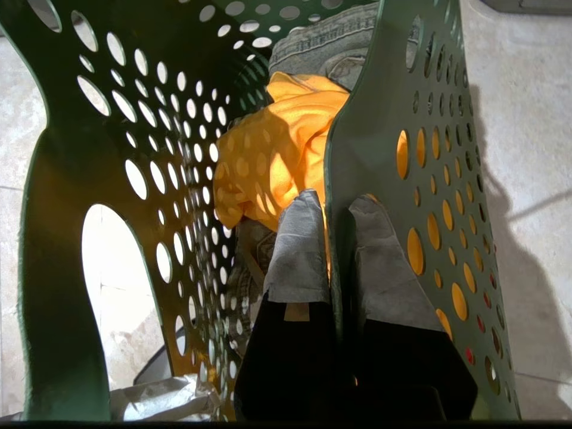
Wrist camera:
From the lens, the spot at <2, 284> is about 118.9 cm away.
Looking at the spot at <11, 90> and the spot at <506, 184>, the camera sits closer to the spot at <506, 184>.
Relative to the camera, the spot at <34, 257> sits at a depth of 13.8 cm.
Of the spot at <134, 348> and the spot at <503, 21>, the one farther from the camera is the spot at <134, 348>.
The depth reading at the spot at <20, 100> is 109.9 cm.
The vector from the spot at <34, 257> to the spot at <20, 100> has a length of 121.1 cm.
